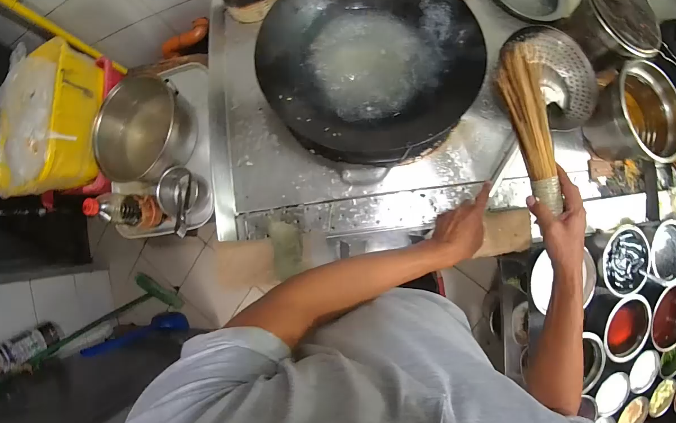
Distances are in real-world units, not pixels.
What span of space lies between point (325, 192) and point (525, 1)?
2.492 ft

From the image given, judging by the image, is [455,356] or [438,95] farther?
[438,95]

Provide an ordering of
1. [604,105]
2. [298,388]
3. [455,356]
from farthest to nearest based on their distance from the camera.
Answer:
[604,105]
[455,356]
[298,388]

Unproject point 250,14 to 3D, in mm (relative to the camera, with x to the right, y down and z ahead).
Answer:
(-230, -502, 763)

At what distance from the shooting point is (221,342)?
0.951 feet

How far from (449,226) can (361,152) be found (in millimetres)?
201

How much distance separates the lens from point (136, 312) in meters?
1.546

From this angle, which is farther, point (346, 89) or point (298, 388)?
point (346, 89)

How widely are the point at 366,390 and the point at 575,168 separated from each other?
0.746 metres

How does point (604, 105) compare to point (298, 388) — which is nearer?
point (298, 388)

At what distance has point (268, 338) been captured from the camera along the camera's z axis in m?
0.313

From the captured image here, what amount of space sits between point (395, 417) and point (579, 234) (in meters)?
0.364

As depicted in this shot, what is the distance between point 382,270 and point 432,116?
0.315 meters

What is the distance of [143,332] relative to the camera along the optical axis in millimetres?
1505

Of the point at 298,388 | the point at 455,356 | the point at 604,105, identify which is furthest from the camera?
the point at 604,105

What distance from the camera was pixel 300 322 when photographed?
399mm

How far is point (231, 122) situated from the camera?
31.46 inches

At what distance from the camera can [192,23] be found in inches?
45.25

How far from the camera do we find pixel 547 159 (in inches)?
16.85

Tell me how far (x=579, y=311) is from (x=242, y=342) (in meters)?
0.427

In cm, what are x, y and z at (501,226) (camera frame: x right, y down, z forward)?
(34.9, 3.0, 68.2)

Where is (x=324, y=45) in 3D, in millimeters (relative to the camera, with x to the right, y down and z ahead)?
(-32, -356, 681)

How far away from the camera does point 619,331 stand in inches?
21.21
